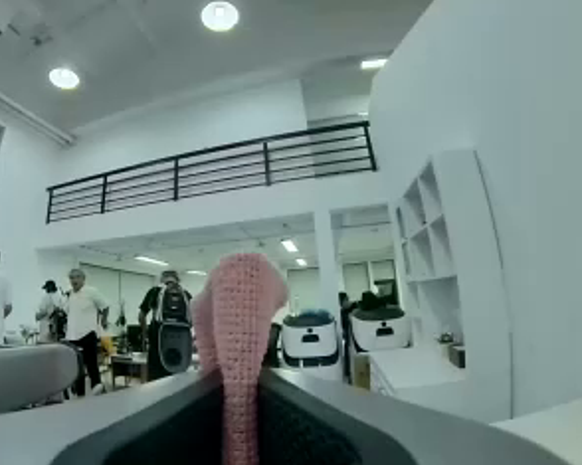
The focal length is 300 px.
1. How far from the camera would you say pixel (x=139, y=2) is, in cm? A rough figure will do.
339 centimeters.
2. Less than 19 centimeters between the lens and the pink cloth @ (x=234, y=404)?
Yes.
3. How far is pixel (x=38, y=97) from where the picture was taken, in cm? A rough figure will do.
414 centimeters.
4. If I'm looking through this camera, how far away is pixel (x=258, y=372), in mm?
98 millimeters.
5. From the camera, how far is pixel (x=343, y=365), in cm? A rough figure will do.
296 centimeters.
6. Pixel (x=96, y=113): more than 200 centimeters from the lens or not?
Yes.
